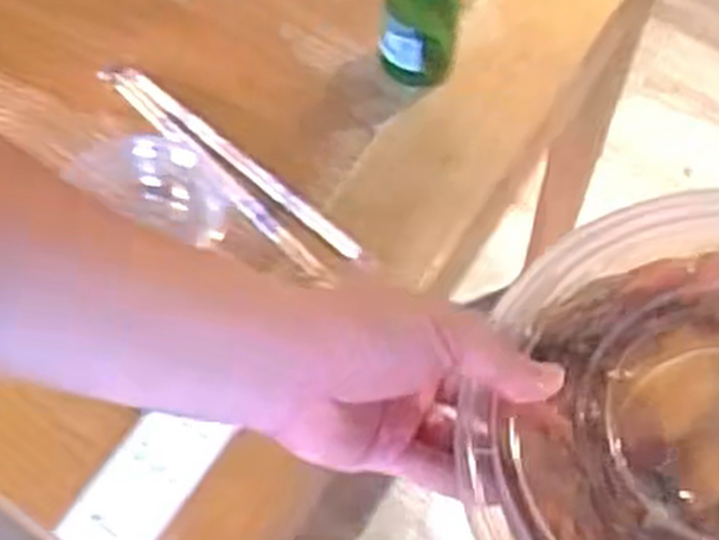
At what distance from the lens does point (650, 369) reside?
506 mm

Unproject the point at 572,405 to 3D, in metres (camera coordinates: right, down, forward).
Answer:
(0.098, 0.062, 0.486)

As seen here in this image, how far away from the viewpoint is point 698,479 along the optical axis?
1.555 ft

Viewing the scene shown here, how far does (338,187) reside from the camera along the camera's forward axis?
71.2 cm

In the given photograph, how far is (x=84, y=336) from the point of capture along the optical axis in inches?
15.57

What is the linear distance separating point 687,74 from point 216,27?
1.05m

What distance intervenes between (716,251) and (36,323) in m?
0.32

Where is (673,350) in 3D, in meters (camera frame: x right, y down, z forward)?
(0.152, 0.038, 0.510)

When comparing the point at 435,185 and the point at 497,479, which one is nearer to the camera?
the point at 497,479

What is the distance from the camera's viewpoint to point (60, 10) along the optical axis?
2.622 feet

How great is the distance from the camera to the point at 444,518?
129.1 centimetres

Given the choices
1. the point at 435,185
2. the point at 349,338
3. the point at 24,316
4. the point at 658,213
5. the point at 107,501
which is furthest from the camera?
the point at 435,185

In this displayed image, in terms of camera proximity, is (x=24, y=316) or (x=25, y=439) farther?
(x=25, y=439)

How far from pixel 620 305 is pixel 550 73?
1.037 feet

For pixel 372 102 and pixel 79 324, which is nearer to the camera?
pixel 79 324

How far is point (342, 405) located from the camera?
43.3 cm

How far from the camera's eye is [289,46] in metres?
0.77

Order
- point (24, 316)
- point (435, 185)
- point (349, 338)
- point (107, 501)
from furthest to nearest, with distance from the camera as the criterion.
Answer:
point (435, 185), point (107, 501), point (349, 338), point (24, 316)

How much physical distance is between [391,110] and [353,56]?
0.06 m

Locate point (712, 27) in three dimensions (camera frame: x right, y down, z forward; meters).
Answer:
(0.566, -0.391, 1.658)

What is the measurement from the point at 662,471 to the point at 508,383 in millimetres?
80

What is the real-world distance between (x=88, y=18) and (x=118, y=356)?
0.47m

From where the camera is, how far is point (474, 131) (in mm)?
731
